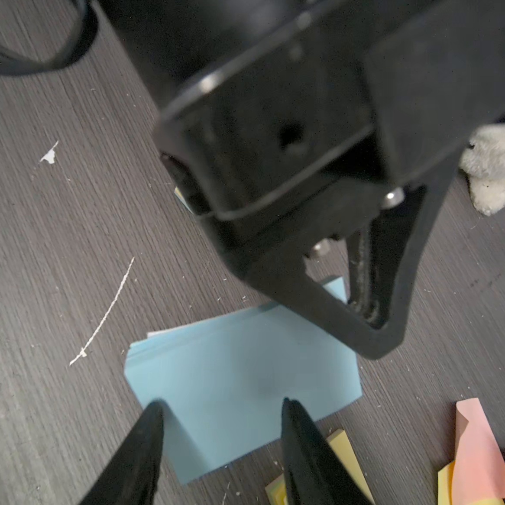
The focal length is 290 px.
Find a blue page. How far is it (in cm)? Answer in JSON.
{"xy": [237, 361], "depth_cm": 9.6}
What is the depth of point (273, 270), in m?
0.067
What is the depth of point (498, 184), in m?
0.358
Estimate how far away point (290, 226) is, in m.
0.063
